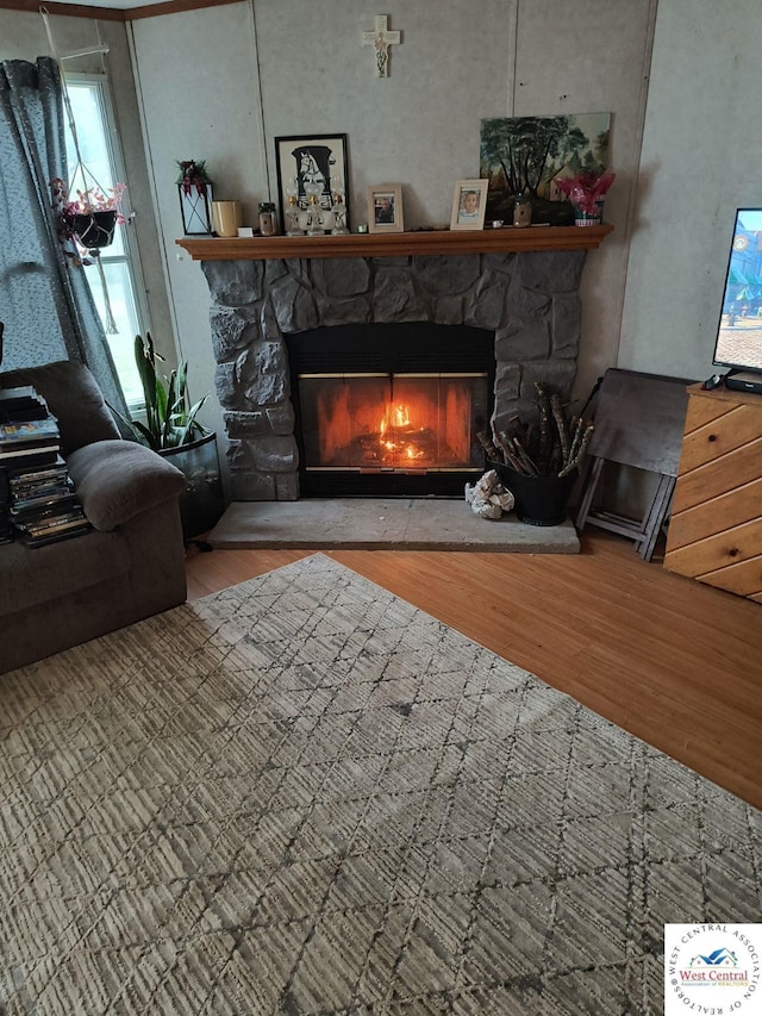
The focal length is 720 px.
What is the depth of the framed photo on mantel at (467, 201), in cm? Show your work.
Edge pixels: (472, 179), (466, 231)
Physical size ≈ 22.2 cm
Apparent size = √((472 − 466)² + (231 − 179)²) = 52 px
Distance from the camera = focal length × physical size / apparent size = 720 × 22.2 / 52 = 307.4 cm
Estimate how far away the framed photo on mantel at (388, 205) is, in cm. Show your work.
Edge pixels: (386, 184), (386, 233)
Physical size ≈ 21.5 cm
Apparent size = 233 − 184 = 49 px
Distance from the camera = focal length × physical size / apparent size = 720 × 21.5 / 49 = 315.9 cm
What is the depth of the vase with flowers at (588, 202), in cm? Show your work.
Edge pixels: (555, 181), (614, 181)
Physical size ≈ 23.9 cm
Apparent size = 614 − 555 = 59 px
Distance from the camera = focal length × physical size / apparent size = 720 × 23.9 / 59 = 291.7 cm
